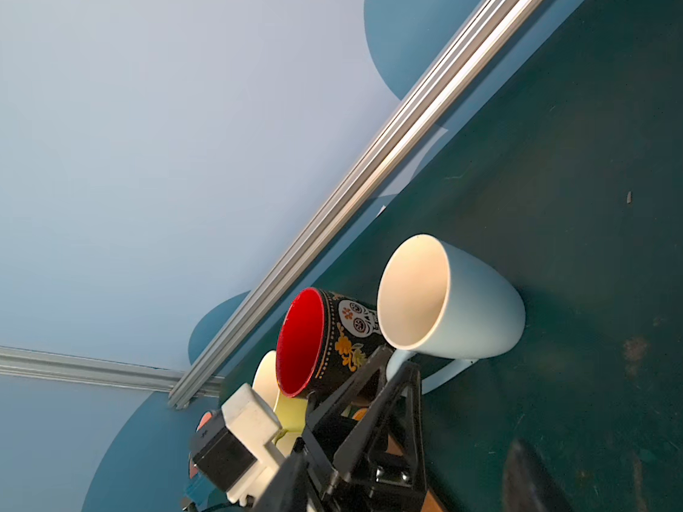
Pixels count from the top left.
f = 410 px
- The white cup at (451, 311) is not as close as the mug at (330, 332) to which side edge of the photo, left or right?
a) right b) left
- b) left
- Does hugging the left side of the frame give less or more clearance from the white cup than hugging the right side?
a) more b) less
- a) more
